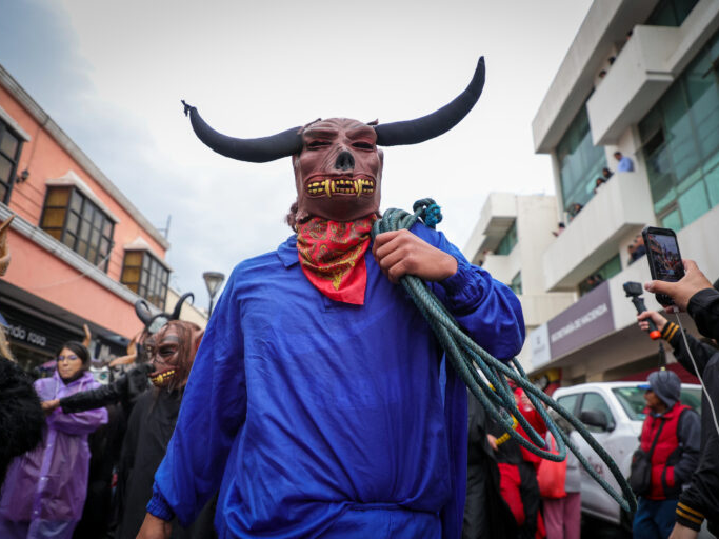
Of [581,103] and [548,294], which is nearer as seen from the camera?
[581,103]

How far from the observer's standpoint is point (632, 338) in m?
14.0

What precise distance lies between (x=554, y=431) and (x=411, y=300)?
0.56 metres

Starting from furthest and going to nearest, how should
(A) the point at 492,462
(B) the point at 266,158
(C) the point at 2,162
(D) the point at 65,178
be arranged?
(D) the point at 65,178 → (C) the point at 2,162 → (A) the point at 492,462 → (B) the point at 266,158

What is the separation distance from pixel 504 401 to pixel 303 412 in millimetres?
553

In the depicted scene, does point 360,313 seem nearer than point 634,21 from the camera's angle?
Yes

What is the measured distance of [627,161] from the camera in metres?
13.7

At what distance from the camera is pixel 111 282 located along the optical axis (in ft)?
50.6

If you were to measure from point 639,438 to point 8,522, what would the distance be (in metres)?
5.80

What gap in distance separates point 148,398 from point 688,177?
12220 mm

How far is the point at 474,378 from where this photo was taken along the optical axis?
1413 mm

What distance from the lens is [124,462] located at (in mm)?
4245

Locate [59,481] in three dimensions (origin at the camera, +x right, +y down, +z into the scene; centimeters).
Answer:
(-259, 183, 456)

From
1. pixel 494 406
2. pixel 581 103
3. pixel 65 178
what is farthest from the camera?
pixel 581 103

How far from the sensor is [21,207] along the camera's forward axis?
12155 millimetres

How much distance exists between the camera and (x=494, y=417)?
4.69 ft

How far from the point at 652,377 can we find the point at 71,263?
13300 mm

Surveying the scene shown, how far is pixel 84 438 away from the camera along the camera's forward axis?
5004 millimetres

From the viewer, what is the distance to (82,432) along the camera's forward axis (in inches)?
192

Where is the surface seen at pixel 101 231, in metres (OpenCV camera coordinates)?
(-7.62, -1.14, 15.60)

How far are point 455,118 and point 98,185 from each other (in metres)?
16.2

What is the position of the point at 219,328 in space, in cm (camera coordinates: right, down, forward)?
(-46, 20, 174)

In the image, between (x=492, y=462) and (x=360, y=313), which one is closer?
(x=360, y=313)
